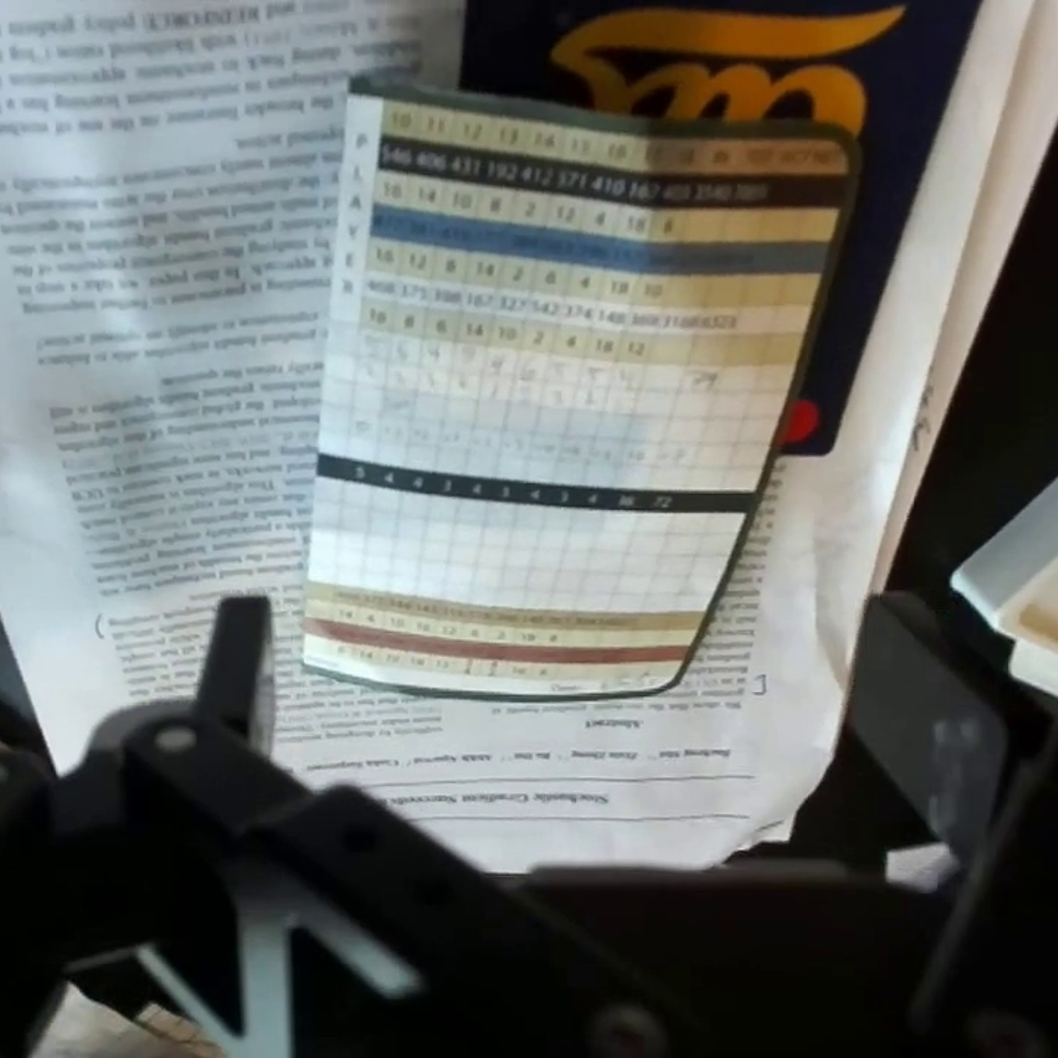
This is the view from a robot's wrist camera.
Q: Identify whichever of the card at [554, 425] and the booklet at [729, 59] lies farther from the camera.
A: the card
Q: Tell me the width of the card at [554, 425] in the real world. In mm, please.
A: 98 millimeters
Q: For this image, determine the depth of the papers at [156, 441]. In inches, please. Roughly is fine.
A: 9 inches
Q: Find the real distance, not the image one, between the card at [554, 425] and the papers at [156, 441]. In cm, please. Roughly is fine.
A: 9 centimeters
